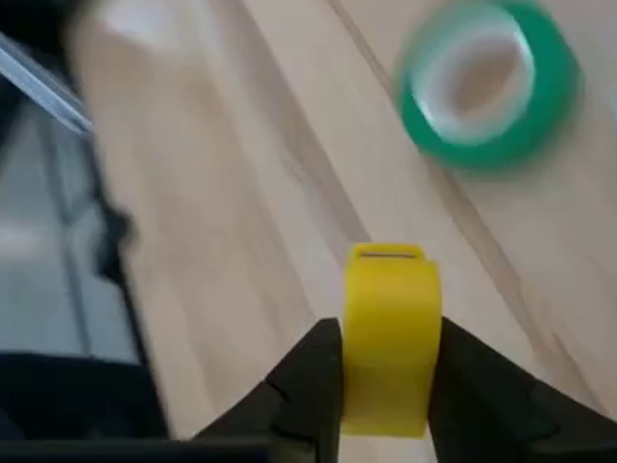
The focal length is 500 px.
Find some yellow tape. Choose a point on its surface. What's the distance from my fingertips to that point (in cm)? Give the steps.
Where the fingertips would meet: at (380, 337), depth ≈ 10.9 cm
Yellow tape: at (392, 317), depth ≈ 8.8 cm
Ahead = object depth − fingertip depth = 8.8 − 10.9 = -2.1 cm
Right of the fingertips ≈ 0.0 cm
Down from the fingertips ≈ -0.7 cm
Straight-line distance = √(ahead² + right² + down²) = √((-2.1)² + 0.0² + (-0.7)²) = 2.2 cm
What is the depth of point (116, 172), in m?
0.39
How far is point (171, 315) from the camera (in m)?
0.32
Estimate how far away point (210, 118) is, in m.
0.32
